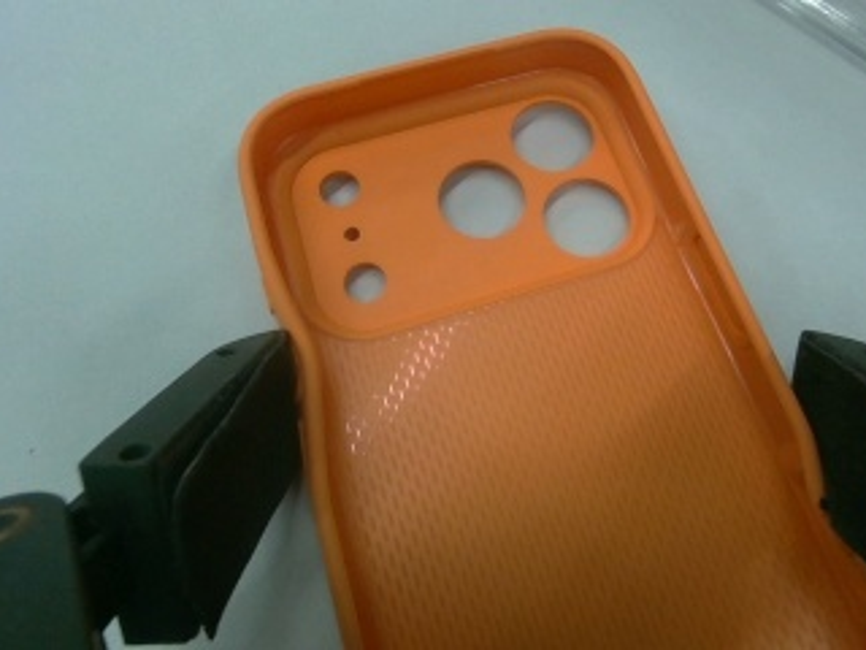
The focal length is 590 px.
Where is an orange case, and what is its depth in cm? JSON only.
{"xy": [561, 464], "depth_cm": 8.9}
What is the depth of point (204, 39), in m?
0.13
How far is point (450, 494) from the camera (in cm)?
8.7
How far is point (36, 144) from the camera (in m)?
0.12
